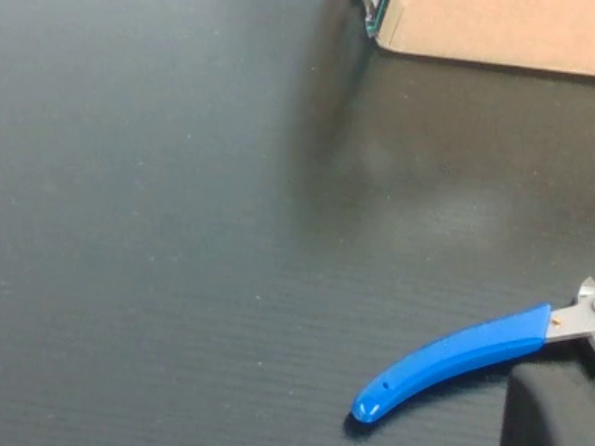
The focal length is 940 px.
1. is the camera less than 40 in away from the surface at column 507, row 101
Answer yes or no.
yes
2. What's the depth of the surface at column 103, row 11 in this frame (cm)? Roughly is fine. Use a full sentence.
Seen from the camera, the surface at column 103, row 11 lies at a depth of 42 cm.
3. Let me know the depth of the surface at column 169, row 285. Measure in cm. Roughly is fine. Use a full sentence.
In camera coordinates, the surface at column 169, row 285 has a depth of 29 cm.
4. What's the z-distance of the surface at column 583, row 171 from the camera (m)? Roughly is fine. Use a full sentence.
Measured from the camera, the surface at column 583, row 171 is 0.40 m away.
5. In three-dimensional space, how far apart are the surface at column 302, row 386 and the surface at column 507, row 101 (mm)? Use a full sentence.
The surface at column 302, row 386 and the surface at column 507, row 101 are 212 mm apart.
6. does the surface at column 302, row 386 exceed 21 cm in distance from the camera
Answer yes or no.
yes
